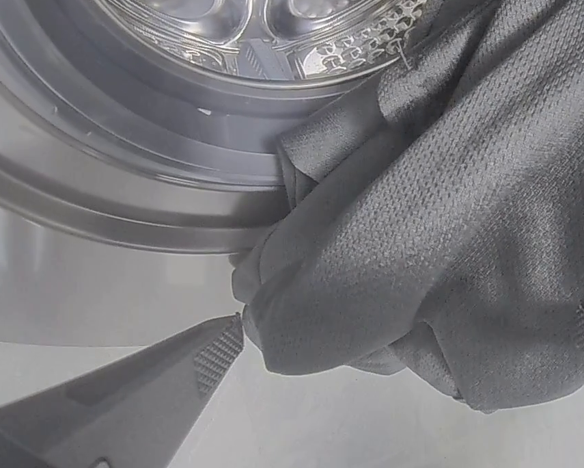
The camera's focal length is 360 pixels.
[INFO] point (x=136, y=234) distance from lens: 9 inches
[INFO] nearest to cam (point (x=358, y=458)|point (x=213, y=124)): Point (x=213, y=124)
[INFO] distance from camera to point (x=436, y=456): 20 inches
[INFO] distance camera to point (x=263, y=402): 18 inches
[INFO] camera-to-point (x=270, y=189) distance: 9 inches
[INFO] range point (x=358, y=458) to point (x=436, y=456): 6 inches
